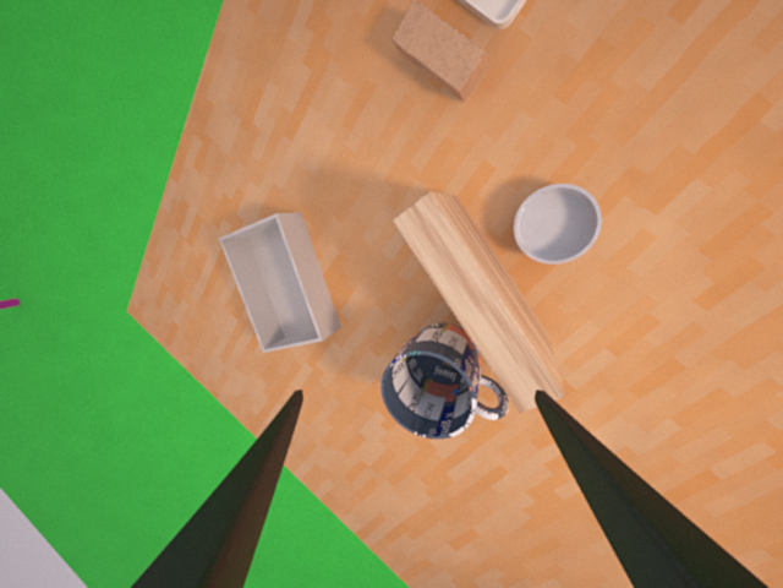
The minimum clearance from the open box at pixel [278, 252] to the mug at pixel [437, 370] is 9.0 cm.
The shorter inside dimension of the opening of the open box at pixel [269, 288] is 8.4 cm.
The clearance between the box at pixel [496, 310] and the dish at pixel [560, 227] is 2.3 cm.
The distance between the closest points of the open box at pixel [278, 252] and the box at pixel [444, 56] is 18.9 cm.
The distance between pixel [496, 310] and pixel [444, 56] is 21.1 cm.
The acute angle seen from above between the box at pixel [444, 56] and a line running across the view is 37 degrees.
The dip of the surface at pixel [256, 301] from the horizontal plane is 90 degrees.
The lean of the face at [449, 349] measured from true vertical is 1 degree.
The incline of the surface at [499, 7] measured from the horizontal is 0 degrees.
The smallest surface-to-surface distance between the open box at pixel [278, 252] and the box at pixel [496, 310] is 14.7 cm.
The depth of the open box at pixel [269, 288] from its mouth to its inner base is 4.0 cm.
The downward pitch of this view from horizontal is 65 degrees.
